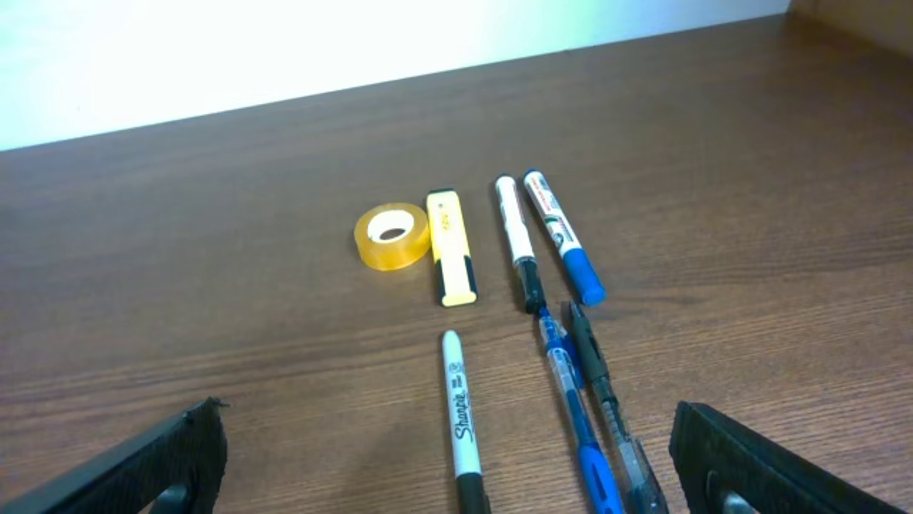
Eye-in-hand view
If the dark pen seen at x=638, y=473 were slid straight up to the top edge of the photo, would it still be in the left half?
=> No
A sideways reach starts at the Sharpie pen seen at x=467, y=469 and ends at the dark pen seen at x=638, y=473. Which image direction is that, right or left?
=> Right
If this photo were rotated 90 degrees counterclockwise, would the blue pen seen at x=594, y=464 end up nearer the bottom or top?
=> Top
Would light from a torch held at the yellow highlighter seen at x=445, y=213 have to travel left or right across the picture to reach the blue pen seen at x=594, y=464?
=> Right
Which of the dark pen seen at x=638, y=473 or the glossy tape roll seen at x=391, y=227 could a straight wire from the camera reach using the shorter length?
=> The dark pen
